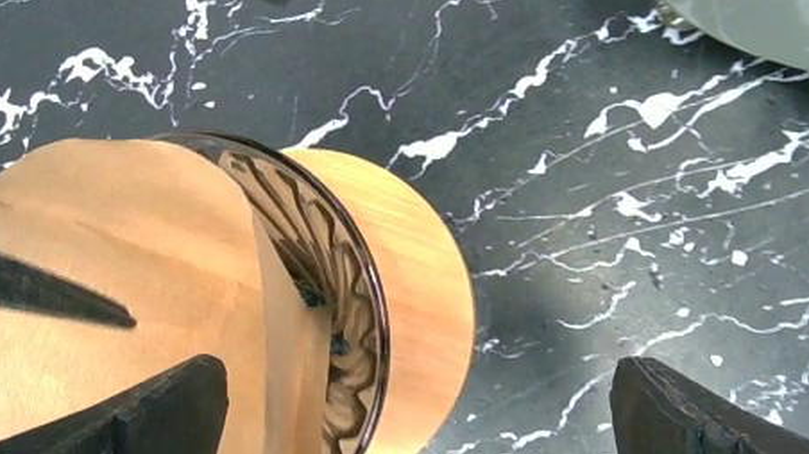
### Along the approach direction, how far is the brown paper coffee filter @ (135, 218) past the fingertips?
about 1.3 inches

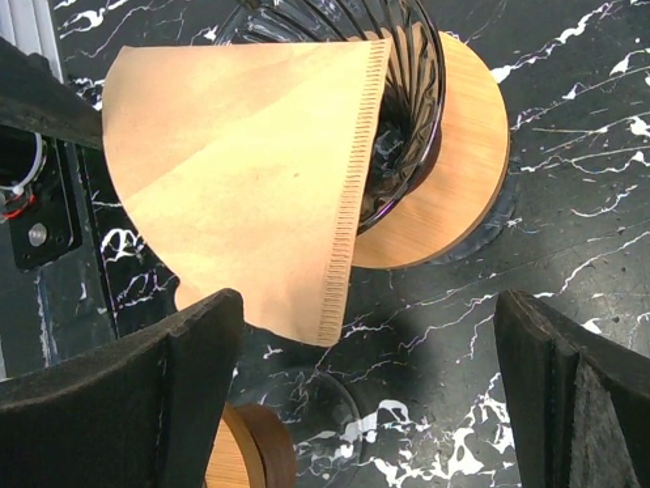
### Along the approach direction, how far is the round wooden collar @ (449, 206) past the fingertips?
about 3.0 inches

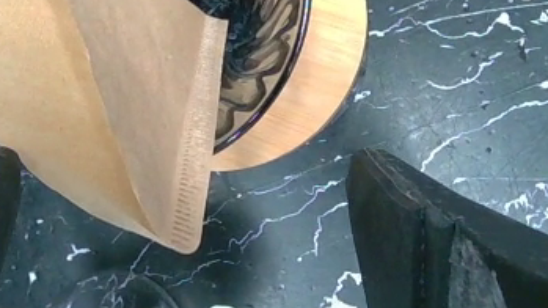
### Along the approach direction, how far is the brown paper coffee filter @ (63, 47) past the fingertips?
about 1.1 inches

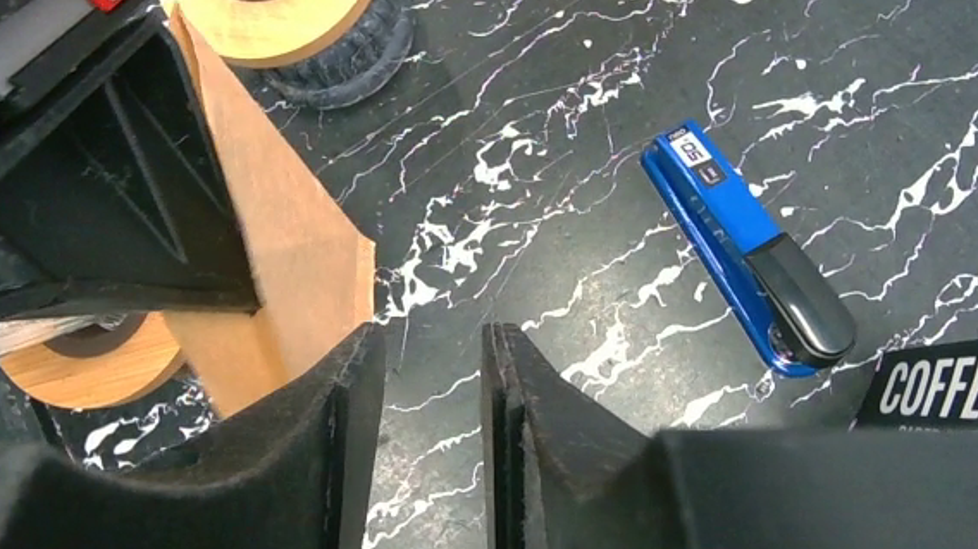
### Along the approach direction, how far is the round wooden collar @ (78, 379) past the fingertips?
about 2.2 inches

